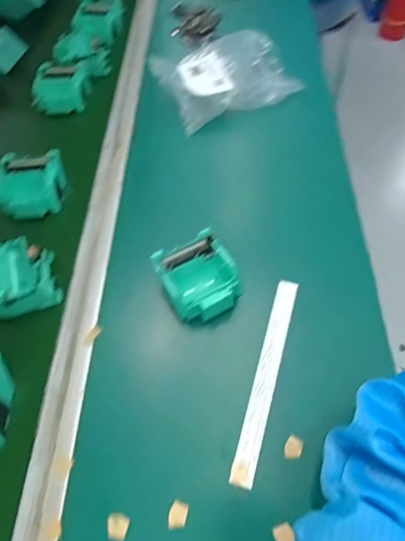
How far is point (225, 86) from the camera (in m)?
0.610
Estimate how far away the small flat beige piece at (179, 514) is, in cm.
33.8
